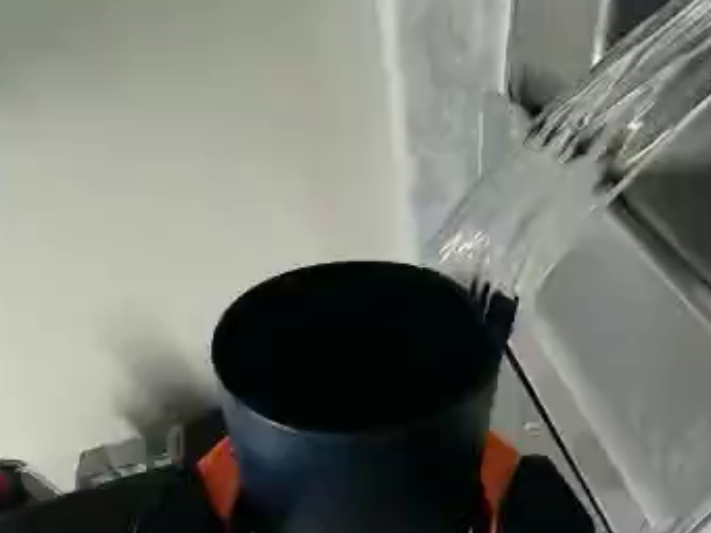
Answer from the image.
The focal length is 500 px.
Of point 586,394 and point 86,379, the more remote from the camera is point 86,379.
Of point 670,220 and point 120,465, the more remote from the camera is point 120,465.
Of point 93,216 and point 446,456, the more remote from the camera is point 93,216.
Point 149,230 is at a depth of 503 millimetres.
